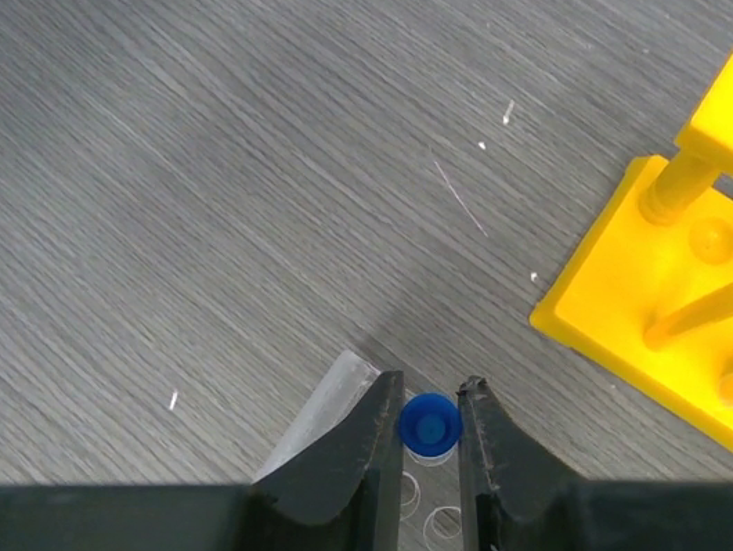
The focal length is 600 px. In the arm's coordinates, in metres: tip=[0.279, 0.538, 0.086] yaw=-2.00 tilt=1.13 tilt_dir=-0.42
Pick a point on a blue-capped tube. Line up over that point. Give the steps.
Blue-capped tube: pixel (428, 422)
Going straight down, the gripper lands at: (433, 414)
Gap right in the image ≈ 0.001 m
Gap up in the image ≈ -0.011 m
Image right, in the arm's axes = (cos(yaw), sin(yaw)) = (cos(-2.00), sin(-2.00)) = (-0.416, -0.909)
Image up, in the arm's axes = (-sin(yaw), cos(yaw)) = (0.909, -0.416)
Move = gap right * image right + gap up * image up = 0.001 * (-0.416, -0.909) + (-0.011) * (0.909, -0.416) = (-0.010, 0.004) m
New position = tip + move = (0.279, 0.538) + (-0.010, 0.004) = (0.269, 0.542) m
Length of the move = sqrt((-0.010)^2 + 0.004^2) = 0.011 m
Lined up to begin with (within 0.02 m)? 0.011 < 0.02, so yes
